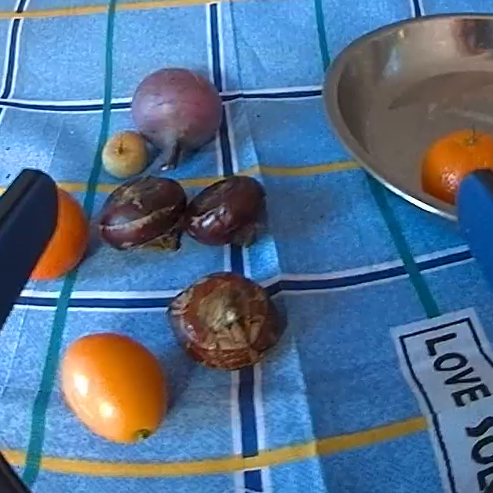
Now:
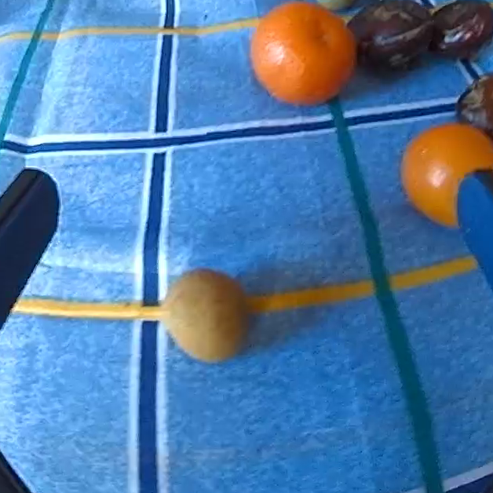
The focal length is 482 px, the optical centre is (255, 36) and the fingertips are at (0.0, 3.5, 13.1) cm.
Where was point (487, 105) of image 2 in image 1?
[189, 314]
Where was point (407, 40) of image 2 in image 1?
[135, 229]
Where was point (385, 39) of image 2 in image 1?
[113, 226]
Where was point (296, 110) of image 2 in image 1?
[32, 283]
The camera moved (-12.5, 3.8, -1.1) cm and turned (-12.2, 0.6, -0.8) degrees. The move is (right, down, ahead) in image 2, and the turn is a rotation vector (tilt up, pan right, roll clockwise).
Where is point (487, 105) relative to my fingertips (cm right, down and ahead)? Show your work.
In image 1: (189, 314)
Lens distortion: too large to triangulate
Estimated depth ≈ 18.5 cm
Right of the camera ≈ 9.8 cm
Down from the camera ≈ 2.9 cm
Offset = (right, down, depth) - fingertips = (9.8, 2.9, 18.5) - (0.0, 3.5, 13.1) = (9.8, -0.6, 5.4) cm
If I closed now, would that point be between the fingertips? no
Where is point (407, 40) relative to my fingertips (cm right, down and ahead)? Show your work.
In image 1: (135, 229)
Lens distortion: noticeable, but triangulation still works here
Without the rotation = (135, 229) rotated by (12.2, -0.6, 0.8) degrees = (135, 116)
Parallax in x = 135 - 407 = -272 px
Pixels from centre = 135 - 255 = -120 px
Depth = (focal length × move right - pixels from centre × move ahead) / parallax = (482 × (-12.5) - (-120) × (-1.1)) / (-272) = (-6025 - 132) / (-272) = -6157 / (-272) = 22.6 cm
Right of the camera ≈ 7.4 cm
Down from the camera ≈ 0.2 cm
Offset = (right, down, depth) - fingertips = (7.4, 0.2, 22.6) - (0.0, 3.5, 13.1) = (7.4, -3.3, 9.5) cm
If I closed now, would that point be between the fingertips? no
